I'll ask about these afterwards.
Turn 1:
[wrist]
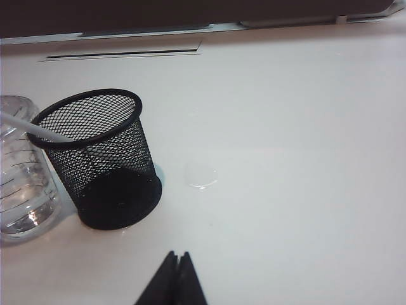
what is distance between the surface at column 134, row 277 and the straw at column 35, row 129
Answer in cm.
13.4
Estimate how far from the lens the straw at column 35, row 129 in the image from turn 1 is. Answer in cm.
21.5
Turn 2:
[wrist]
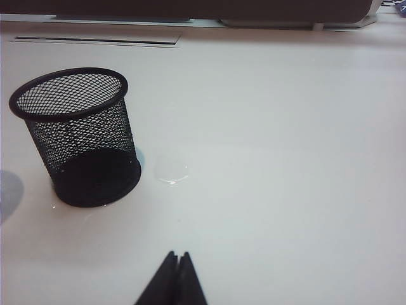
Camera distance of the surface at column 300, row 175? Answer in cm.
29.9
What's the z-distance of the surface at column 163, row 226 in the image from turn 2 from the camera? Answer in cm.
24.8
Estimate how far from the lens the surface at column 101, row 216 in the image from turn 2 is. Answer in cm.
25.6
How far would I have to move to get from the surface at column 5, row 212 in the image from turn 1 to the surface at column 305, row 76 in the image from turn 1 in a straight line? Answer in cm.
44.1
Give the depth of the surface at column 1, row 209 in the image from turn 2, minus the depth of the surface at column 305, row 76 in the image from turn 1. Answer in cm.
-21.3
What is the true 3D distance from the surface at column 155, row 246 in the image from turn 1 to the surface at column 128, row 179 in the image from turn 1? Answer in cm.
6.2
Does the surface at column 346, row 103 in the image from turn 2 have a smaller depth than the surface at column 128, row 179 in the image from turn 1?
No.
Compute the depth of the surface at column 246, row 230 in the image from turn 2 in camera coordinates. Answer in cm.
24.6
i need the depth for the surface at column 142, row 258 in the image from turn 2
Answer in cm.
22.5
